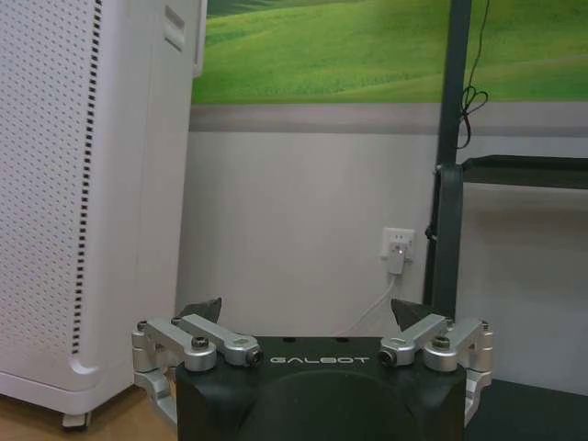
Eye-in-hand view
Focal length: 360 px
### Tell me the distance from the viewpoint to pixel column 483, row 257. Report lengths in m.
0.926 metres

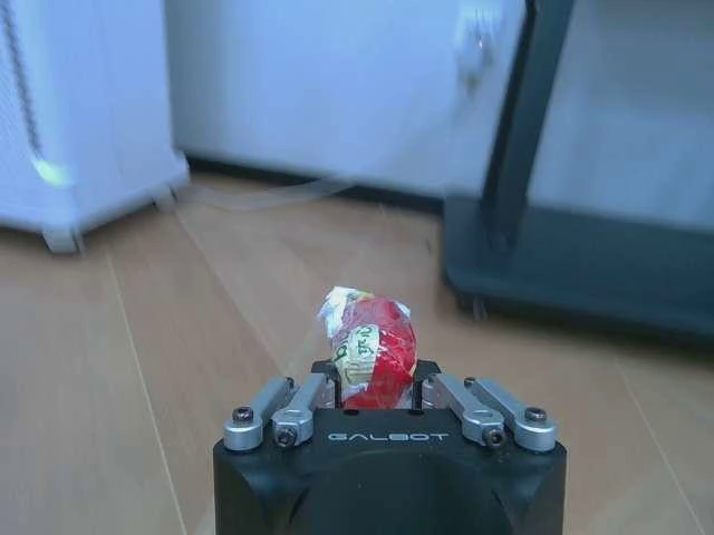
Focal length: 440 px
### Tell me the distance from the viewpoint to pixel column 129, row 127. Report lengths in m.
0.709 metres

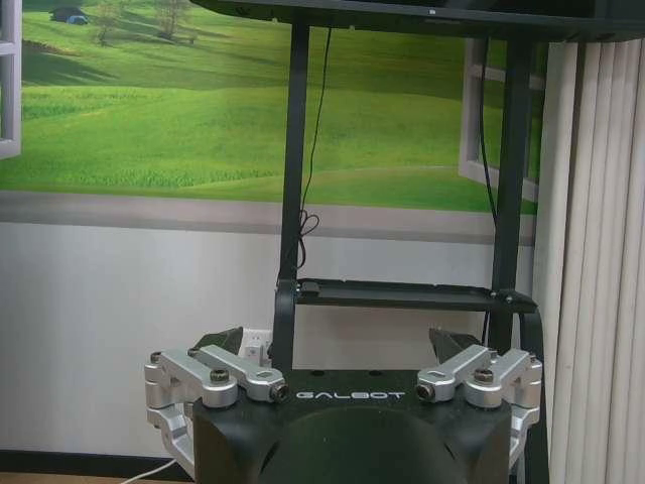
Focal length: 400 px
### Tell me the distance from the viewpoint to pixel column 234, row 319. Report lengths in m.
1.065 metres

